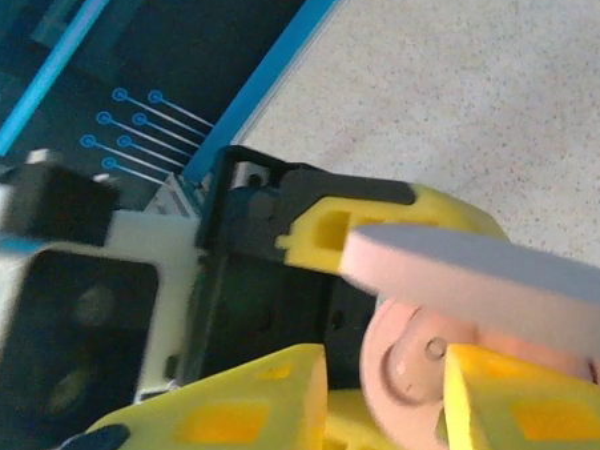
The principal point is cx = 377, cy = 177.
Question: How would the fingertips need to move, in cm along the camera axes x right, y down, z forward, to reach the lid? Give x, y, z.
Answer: 2.0, -1.6, -1.0

